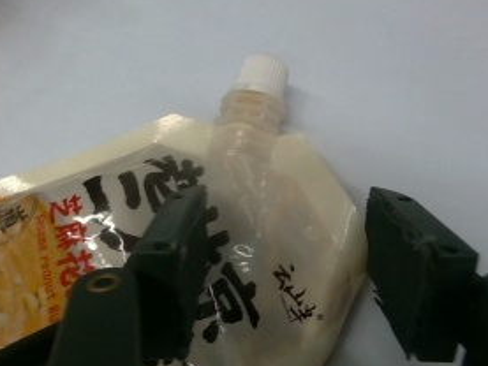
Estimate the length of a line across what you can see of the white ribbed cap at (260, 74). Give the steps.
Real size: about 1.4 cm
Edge pixels: (243, 70), (285, 81)
Size in the image = sqrt((285 - 243)^2 + (81 - 70)^2) = 43 px
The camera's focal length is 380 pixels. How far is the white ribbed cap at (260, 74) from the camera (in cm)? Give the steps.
Distance = focal length * real size / size in the image = 380 * 1.4 / 43 = 12.4 cm
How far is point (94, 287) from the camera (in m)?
0.07
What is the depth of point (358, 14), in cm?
16.2
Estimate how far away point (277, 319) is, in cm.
9.2
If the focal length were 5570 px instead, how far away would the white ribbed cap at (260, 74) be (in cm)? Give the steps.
Distance = focal length * real size / size in the image = 5570 * 1.4 / 43 = 181.3 cm
